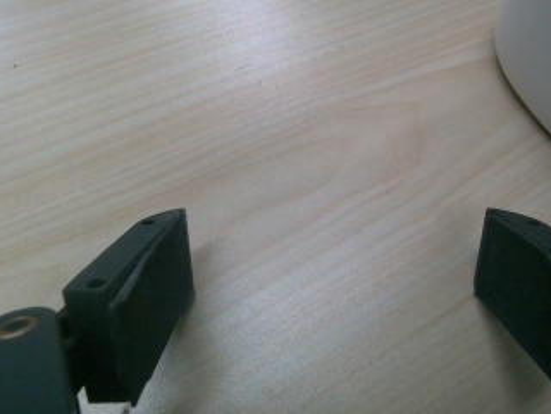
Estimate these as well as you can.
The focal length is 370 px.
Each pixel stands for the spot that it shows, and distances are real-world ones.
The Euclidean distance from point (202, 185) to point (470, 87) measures 5 in.
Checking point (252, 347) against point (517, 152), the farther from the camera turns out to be point (517, 152).
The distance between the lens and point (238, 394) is 4 in.
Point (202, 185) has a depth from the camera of 5 in.
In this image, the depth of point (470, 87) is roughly 6 in.
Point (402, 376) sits 4 in from the camera.
